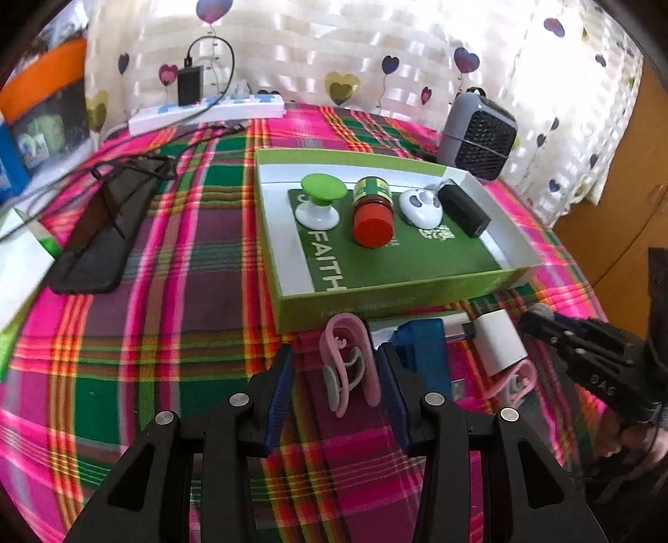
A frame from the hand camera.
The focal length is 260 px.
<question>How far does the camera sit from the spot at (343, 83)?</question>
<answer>About 38.8 centimeters.</answer>
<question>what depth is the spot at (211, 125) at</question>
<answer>28.1 centimeters, roughly.</answer>
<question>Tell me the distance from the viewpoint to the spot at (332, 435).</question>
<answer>Somewhere near 10.8 centimeters.</answer>
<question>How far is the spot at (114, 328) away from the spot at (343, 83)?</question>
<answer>That's roughly 52.2 centimeters.</answer>
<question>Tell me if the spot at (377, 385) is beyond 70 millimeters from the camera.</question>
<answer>yep</answer>
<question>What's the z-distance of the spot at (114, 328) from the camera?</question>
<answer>10.9 centimeters or so.</answer>
